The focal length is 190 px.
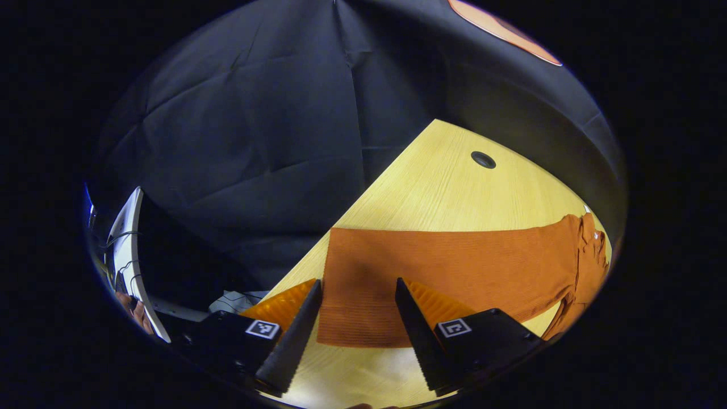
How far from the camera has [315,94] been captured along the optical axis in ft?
1.103

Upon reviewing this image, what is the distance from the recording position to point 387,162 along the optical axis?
579 millimetres

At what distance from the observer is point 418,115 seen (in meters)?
0.443

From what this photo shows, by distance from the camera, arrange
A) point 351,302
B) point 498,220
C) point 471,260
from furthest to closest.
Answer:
point 498,220 → point 471,260 → point 351,302

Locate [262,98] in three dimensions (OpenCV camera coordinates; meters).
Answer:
(-0.223, -0.279, 0.288)

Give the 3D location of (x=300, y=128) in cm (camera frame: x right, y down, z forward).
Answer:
(-15.4, -22.8, 39.8)

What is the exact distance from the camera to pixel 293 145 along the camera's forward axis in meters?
0.430

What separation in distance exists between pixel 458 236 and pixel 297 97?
1.442 feet

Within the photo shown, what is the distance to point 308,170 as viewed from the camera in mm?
508

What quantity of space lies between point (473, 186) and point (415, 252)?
167mm

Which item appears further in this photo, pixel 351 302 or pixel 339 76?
pixel 339 76

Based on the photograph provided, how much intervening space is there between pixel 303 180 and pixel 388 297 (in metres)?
0.476

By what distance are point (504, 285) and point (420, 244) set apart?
11.7 centimetres

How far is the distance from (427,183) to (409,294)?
0.183 meters

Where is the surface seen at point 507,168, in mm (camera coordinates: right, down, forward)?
(304, -95, 280)

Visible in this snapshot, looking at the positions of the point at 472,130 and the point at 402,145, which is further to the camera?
the point at 402,145

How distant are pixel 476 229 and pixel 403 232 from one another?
97 mm

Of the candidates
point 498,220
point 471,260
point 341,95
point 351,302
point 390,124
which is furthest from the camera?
point 390,124

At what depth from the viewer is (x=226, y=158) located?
1.174 feet

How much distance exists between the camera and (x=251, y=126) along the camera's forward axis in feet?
1.096

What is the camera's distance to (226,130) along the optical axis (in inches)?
11.75

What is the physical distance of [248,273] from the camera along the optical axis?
2.511ft
